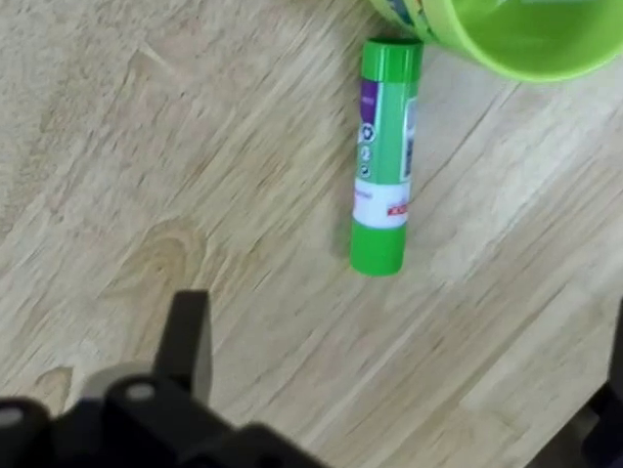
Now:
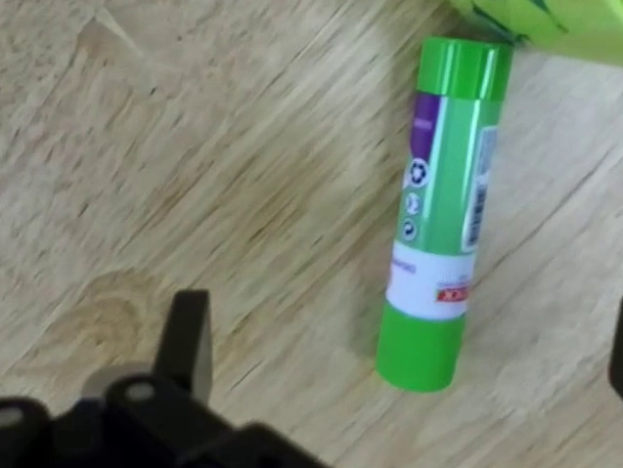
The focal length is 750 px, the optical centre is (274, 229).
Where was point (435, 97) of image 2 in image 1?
[374, 83]
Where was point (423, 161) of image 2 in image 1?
[370, 125]
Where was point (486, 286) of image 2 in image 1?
[418, 201]
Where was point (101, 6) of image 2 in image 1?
[142, 41]
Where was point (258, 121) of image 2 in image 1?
[255, 106]
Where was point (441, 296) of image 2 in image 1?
[390, 212]
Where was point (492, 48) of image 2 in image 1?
[409, 48]
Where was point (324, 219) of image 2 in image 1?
[306, 168]
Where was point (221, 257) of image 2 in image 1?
[238, 202]
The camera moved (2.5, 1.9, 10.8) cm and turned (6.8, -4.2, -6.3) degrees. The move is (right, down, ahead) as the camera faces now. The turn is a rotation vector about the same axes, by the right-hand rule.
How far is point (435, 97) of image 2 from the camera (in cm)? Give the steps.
Same point in image 1: (374, 83)
Lens distortion: small
Without the rotation = (374, 83) rotated by (-6.8, 4.2, 6.3) degrees = (439, 187)
Disparity in y = 187 − 97 = 90 px
Pixels from centre = 187 − 229 = -42 px
Depth = (focal length × move down − pixels from centre × move ahead) ÷ disparity = (750 × 1.9 − (-42) × 10.8) ÷ 90 = (1425 − (-453.6)) ÷ 90 = 1878.6 ÷ 90 = 20.9 cm
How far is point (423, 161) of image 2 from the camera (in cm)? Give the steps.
Same point in image 1: (370, 125)
Lens distortion: small
Without the rotation = (370, 125) rotated by (-6.8, 4.2, 6.3) degrees = (431, 228)
Disparity in y = 228 − 161 = 67 px
Pixels from centre = 228 − 229 = -1 px
Depth = (focal length × move down − pixels from centre × move ahead) ÷ disparity = (750 × 1.9 − (-1) × 10.8) ÷ 67 = (1425 − (-10.8)) ÷ 67 = 1435.8 ÷ 67 = 21.4 cm
